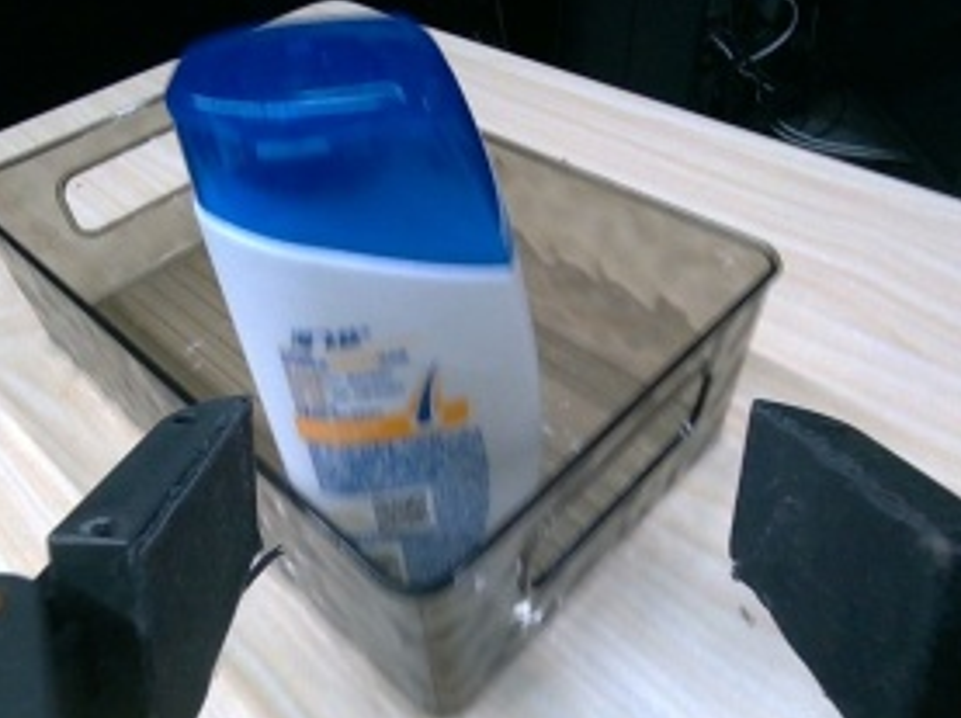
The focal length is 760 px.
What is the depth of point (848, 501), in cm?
7.6
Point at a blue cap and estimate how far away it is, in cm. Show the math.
Position in the image: (327, 137)
Edge pixels: (182, 140), (480, 140)
Size in the image = 480 − 182 = 298 px
True size ≈ 4.7 cm
Distance = focal length × true size ÷ size in the image = 760 × 4.7 ÷ 298 = 12.0 cm
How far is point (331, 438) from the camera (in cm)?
15.4
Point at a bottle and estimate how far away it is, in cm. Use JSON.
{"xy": [348, 206], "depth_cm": 11.8}
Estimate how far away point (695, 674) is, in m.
0.217
